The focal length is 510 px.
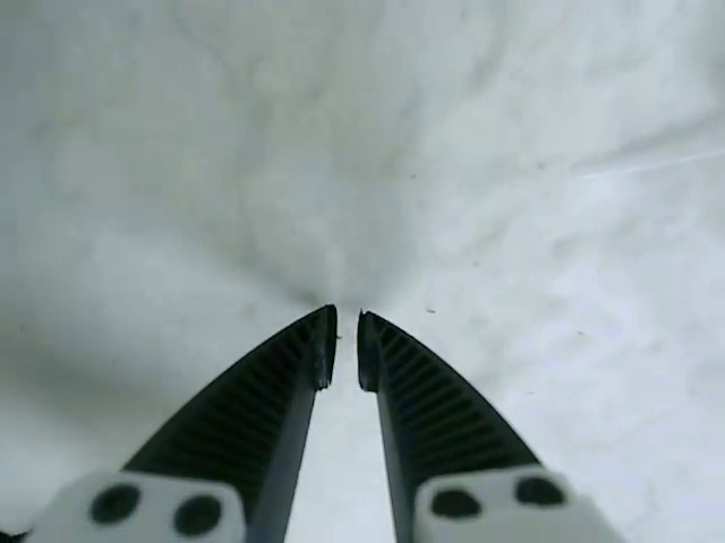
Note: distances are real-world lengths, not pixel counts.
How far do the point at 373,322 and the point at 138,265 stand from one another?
6.1cm

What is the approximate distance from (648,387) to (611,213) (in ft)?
0.17

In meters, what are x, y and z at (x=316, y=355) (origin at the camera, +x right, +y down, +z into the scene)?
(-0.013, 0.020, 0.119)

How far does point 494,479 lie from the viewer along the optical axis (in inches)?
3.08

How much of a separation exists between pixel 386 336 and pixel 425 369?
0.048ft

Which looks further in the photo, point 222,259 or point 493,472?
point 222,259

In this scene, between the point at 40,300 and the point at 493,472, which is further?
the point at 40,300

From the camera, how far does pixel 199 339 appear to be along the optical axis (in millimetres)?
139

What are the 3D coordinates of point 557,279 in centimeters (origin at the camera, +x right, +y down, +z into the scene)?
(4.6, 0.2, 12.5)

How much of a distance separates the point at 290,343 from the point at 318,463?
0.191 feet

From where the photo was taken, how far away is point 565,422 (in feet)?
0.47

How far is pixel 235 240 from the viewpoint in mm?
125

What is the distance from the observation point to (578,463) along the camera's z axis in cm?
15.0

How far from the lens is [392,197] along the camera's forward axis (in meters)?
0.12

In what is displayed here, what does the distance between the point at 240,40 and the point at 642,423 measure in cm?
14.1

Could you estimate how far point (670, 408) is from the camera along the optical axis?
0.14 m

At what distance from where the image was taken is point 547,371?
137mm

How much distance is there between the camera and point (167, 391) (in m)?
0.15

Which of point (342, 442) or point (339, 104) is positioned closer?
point (339, 104)

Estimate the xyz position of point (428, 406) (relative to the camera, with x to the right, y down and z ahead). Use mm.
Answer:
(11, 26, 100)

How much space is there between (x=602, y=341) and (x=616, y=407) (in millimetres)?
23
